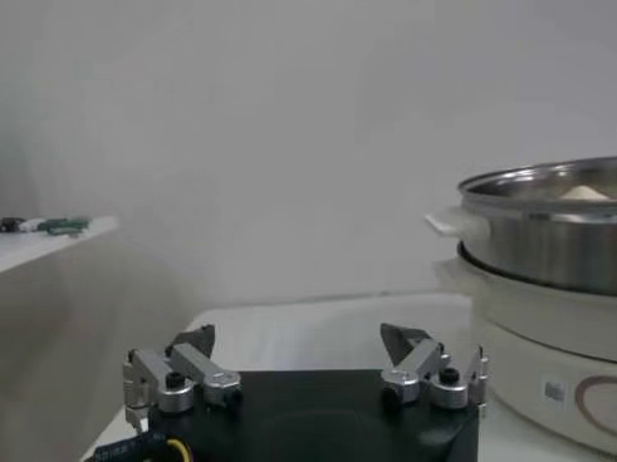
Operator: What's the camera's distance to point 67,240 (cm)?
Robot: 53.2 centimeters
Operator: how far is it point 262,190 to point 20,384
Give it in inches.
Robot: 28.1 inches
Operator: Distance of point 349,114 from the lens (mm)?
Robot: 707 millimeters
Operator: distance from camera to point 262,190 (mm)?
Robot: 743 millimeters
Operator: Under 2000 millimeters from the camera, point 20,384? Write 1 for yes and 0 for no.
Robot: 1
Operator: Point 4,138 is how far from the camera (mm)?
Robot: 760 millimeters
